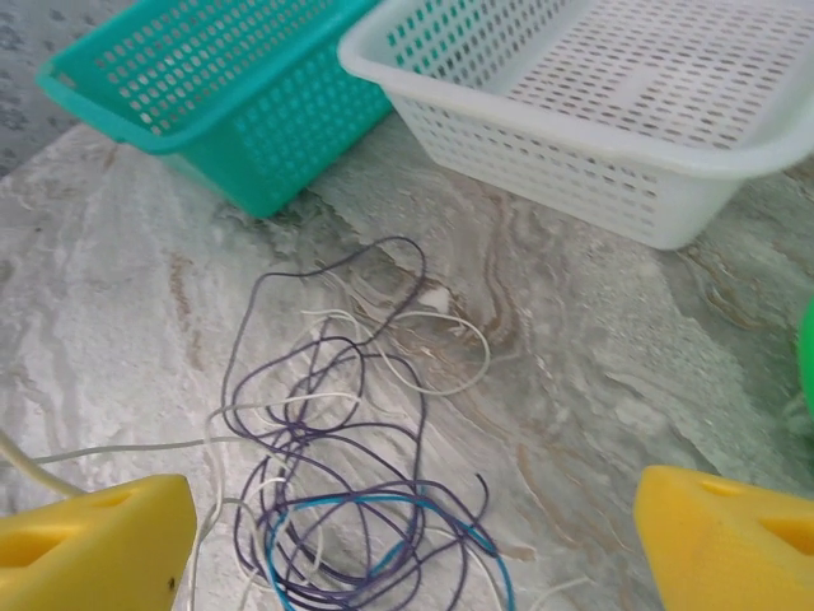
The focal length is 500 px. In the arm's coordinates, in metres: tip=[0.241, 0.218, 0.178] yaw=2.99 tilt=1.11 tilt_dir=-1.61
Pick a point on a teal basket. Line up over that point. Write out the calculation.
Teal basket: at (230, 130)
Where the gripper would land: (497, 600)
Offset right in the picture ~ -0.123 m
Offset up in the picture ~ 0.242 m
Picture right, in the arm's axes = (cos(yaw), sin(yaw)) = (cos(2.99), sin(2.99)) = (-0.989, 0.151)
Picture up, in the arm's axes = (-sin(yaw), cos(yaw)) = (-0.151, -0.989)
Move = offset right * picture right + offset up * picture up = -0.123 * (-0.989, 0.151) + 0.242 * (-0.151, -0.989) = (0.085, -0.258) m
Target = tip + move = (0.241, 0.218) + (0.085, -0.258) = (0.326, -0.040) m
Distance to move = sqrt(0.085**2 + (-0.258)**2) = 0.272 m
Lined up before moving (within 0.02 m)? 0.272 >= 0.02, so no
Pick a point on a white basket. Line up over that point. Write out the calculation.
White basket: at (626, 115)
Where the gripper would land: (497, 600)
Offset right in the picture ~ 0.132 m
Offset up in the picture ~ 0.297 m
Picture right, in the arm's axes = (cos(yaw), sin(yaw)) = (cos(2.99), sin(2.99)) = (-0.989, 0.151)
Picture up, in the arm's axes = (-sin(yaw), cos(yaw)) = (-0.151, -0.989)
Move = offset right * picture right + offset up * picture up = 0.132 * (-0.989, 0.151) + 0.297 * (-0.151, -0.989) = (-0.175, -0.274) m
Target = tip + move = (0.241, 0.218) + (-0.175, -0.274) = (0.066, -0.056) m
Distance to move = sqrt((-0.175)**2 + (-0.274)**2) = 0.325 m
Lined up before moving (within 0.02 m)? 0.325 >= 0.02, so no
